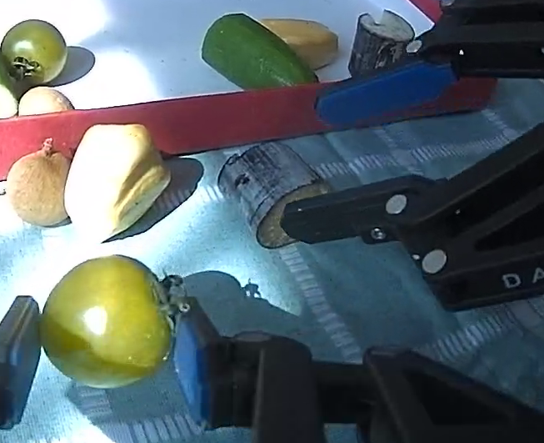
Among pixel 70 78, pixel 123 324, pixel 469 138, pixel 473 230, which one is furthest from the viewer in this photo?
pixel 469 138

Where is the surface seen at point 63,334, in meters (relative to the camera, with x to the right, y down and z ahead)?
(-0.046, 0.026, 0.133)

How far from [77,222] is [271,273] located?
0.078 m

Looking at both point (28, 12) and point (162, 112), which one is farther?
point (28, 12)

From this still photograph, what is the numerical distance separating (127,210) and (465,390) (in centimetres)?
15.7

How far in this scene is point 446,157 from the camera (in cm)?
32.6

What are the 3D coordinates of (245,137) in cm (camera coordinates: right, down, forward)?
(-1.2, -4.0, 29.2)

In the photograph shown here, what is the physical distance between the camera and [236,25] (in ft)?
1.020

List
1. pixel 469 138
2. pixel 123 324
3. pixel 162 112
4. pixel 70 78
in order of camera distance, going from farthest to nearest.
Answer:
1. pixel 469 138
2. pixel 70 78
3. pixel 162 112
4. pixel 123 324

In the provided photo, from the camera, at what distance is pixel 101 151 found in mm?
216

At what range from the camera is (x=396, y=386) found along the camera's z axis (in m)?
0.090

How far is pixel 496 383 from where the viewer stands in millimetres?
224

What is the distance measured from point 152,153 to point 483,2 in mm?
140

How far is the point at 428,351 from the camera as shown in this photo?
23.0 cm

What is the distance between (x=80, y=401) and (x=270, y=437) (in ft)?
0.416

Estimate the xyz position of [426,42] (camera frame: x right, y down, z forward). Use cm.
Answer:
(6.1, -6.5, 22.5)

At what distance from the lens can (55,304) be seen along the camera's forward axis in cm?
13.6

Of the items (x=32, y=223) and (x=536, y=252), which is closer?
(x=536, y=252)

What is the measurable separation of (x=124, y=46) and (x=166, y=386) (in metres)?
0.217

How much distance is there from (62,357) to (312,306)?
119mm

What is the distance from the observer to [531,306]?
0.257m

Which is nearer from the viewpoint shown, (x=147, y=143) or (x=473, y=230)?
(x=473, y=230)

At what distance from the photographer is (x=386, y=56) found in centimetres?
34.2
